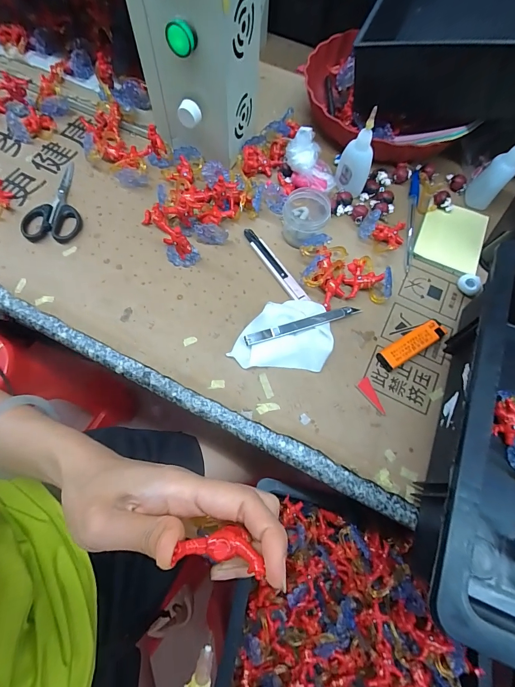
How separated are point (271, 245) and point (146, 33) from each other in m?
0.286

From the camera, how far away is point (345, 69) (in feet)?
1.531

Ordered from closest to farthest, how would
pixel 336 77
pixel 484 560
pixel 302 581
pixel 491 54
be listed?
pixel 484 560 < pixel 491 54 < pixel 302 581 < pixel 336 77

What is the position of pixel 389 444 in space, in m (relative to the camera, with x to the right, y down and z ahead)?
(0.127, 0.097, 0.324)

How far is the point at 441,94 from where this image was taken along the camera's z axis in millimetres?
407

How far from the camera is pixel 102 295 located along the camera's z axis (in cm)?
37.6

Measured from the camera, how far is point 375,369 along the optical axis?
354 millimetres

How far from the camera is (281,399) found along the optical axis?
1.101 feet

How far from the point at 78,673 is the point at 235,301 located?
0.376 metres

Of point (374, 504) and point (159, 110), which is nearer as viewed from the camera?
point (374, 504)

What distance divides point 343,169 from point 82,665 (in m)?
0.587

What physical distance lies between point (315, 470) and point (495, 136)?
0.489 m

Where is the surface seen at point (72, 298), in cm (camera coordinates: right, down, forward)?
(-20.7, -5.0, 37.4)

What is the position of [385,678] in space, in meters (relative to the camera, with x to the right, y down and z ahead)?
(0.154, 0.401, 0.401)

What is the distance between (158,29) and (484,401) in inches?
20.04

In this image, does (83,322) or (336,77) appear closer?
(83,322)

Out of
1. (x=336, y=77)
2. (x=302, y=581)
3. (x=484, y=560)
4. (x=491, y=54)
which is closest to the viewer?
(x=484, y=560)

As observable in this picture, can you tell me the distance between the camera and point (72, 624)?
306mm

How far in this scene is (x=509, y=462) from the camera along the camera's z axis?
318mm

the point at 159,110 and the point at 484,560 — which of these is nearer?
the point at 484,560

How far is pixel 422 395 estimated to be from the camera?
0.346 m

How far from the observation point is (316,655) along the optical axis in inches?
16.86

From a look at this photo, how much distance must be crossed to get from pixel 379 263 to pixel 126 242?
31.0cm
